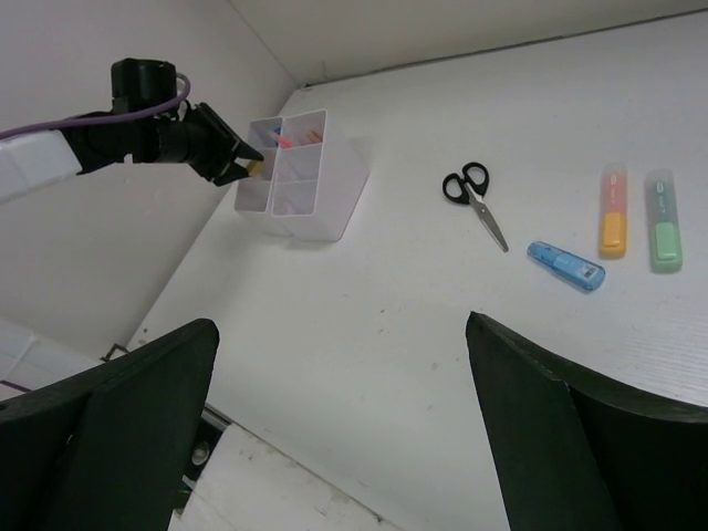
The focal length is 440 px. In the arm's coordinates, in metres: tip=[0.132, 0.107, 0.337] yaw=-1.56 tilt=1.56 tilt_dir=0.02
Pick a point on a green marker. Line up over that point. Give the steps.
Green marker: pixel (665, 237)
Going straight down, the gripper lands at: (547, 499)
Offset right in the image ≈ 0.168 m
Offset up in the image ≈ 0.201 m
Image right, in the arm's axes = (cos(yaw), sin(yaw)) = (cos(-1.56), sin(-1.56)) = (0.011, -1.000)
Image up, in the arm's axes = (-sin(yaw), cos(yaw)) = (1.000, 0.011)
Move = offset right × image right + offset up × image up = 0.168 × (0.011, -1.000) + 0.201 × (1.000, 0.011) = (0.203, -0.166) m
Goal = tip + move = (0.132, 0.107) + (0.203, -0.166) = (0.335, -0.059) m
Length of the move = √(0.203² + (-0.166)²) = 0.262 m
Lined up to begin with (within 0.02 m)? 0.262 ≥ 0.02, so no
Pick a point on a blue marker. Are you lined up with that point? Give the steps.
Blue marker: pixel (583, 273)
Going straight down, the gripper lands at: (547, 499)
Offset right in the image ≈ 0.091 m
Offset up in the image ≈ 0.191 m
Image right, in the arm's axes = (cos(yaw), sin(yaw)) = (cos(-1.56), sin(-1.56)) = (0.011, -1.000)
Image up, in the arm's axes = (-sin(yaw), cos(yaw)) = (1.000, 0.011)
Move = offset right × image right + offset up × image up = 0.091 × (0.011, -1.000) + 0.191 × (1.000, 0.011) = (0.192, -0.089) m
Goal = tip + move = (0.132, 0.107) + (0.192, -0.089) = (0.324, 0.018) m
Length of the move = √(0.192² + (-0.089)²) = 0.212 m
Lined up (within 0.02 m)? 0.212 ≥ 0.02, so no
